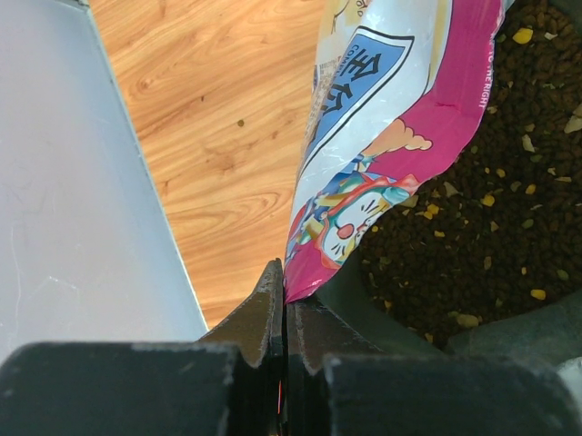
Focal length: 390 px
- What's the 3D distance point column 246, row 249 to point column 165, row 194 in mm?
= 129
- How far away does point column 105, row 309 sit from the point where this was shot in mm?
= 434
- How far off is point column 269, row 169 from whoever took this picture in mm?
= 450
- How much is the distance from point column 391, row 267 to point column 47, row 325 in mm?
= 346
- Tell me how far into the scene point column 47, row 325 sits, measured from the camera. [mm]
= 371
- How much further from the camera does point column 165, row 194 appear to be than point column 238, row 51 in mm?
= 68
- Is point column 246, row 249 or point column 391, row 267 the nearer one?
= point column 391, row 267
